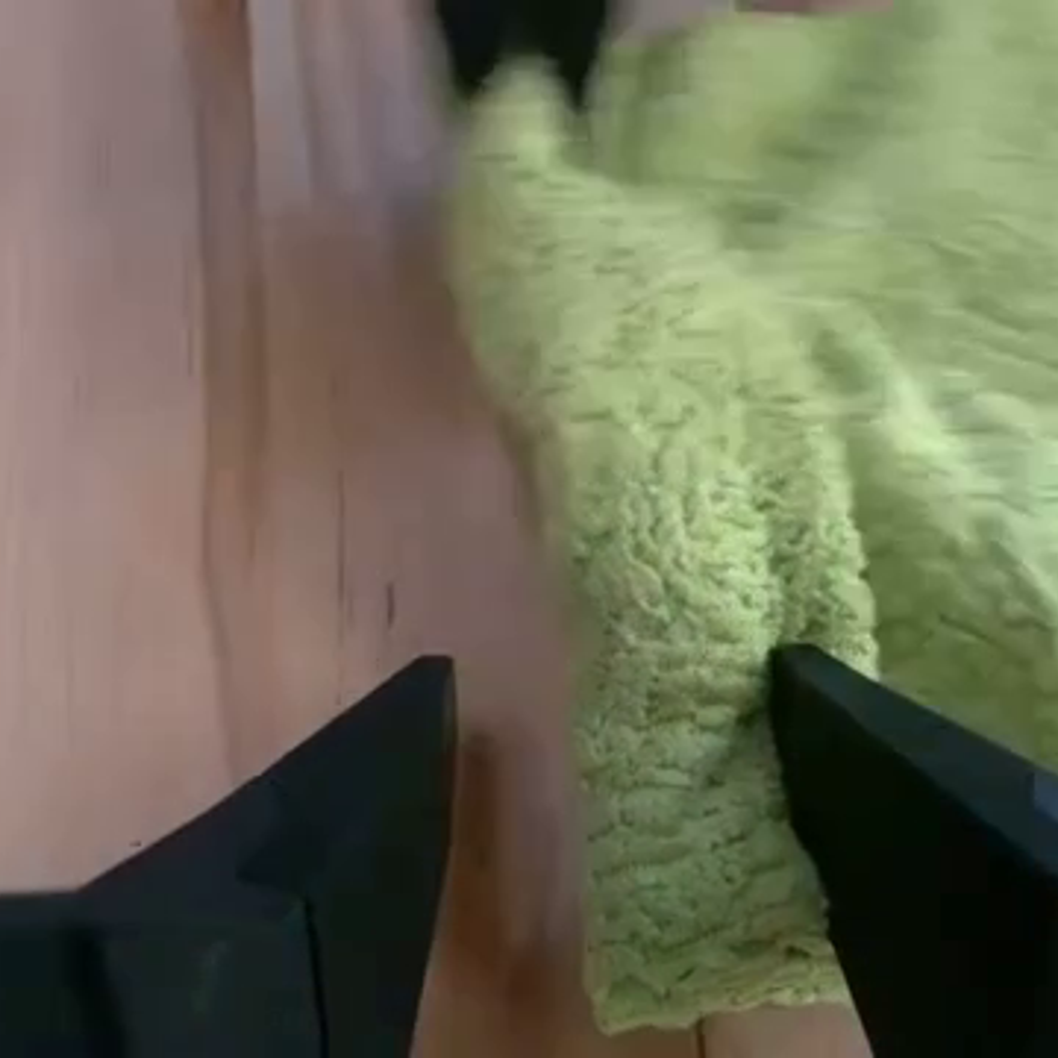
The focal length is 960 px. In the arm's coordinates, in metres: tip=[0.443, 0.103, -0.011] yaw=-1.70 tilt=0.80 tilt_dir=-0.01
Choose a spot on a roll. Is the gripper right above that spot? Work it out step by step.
Roll: pixel (709, 706)
Spot straight below the gripper: (624, 693)
Gap right in the image ≈ 0.010 m
Gap up in the image ≈ -0.004 m
Image right, in the arm's axes = (cos(yaw), sin(yaw)) = (cos(-1.70), sin(-1.70)) = (-0.129, -0.992)
Image up, in the arm's axes = (-sin(yaw), cos(yaw)) = (0.992, -0.129)
Move = gap right * image right + gap up * image up = 0.010 * (-0.129, -0.992) + (-0.004) * (0.992, -0.129) = (-0.005, -0.009) m
Goal = tip + move = (0.443, 0.103) + (-0.005, -0.009) = (0.438, 0.094) m
Distance to move = sqrt((-0.005)^2 + (-0.009)^2) = 0.010 m
Lined up (within 0.02 m)? 0.010 < 0.02, so yes
